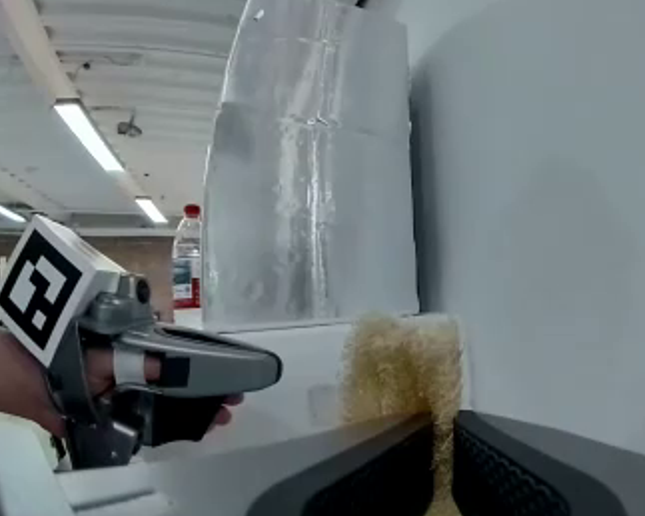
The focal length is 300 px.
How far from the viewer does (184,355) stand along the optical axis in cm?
19.2

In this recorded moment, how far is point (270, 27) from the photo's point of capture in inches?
20.96

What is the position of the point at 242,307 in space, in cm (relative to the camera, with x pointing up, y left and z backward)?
(-6.9, 11.7, -46.2)

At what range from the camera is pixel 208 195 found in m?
0.475

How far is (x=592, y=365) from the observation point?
24.7 centimetres

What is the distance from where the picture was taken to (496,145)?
0.428 meters

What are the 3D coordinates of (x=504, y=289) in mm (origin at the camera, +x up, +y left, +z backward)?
(-47, -271, -399)

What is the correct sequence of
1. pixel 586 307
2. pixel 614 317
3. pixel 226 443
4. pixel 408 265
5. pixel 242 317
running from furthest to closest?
1. pixel 408 265
2. pixel 242 317
3. pixel 226 443
4. pixel 586 307
5. pixel 614 317

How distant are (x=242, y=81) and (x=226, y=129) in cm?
9.5

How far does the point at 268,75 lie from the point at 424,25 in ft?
1.615

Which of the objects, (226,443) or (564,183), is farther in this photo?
(226,443)

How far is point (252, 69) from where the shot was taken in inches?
20.26

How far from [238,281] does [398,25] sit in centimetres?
65.9

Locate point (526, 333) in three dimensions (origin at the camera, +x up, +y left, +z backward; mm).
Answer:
(-109, -280, -351)

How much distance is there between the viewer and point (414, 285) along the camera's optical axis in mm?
536

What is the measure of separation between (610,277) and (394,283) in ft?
1.151

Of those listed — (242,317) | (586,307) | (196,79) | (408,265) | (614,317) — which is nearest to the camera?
(614,317)

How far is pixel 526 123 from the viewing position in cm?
36.6

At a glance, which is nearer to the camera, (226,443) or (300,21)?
(226,443)

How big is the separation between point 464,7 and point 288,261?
66.5 centimetres

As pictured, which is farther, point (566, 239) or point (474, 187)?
point (474, 187)

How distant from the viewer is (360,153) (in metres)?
0.547

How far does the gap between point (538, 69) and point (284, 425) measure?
0.638 metres
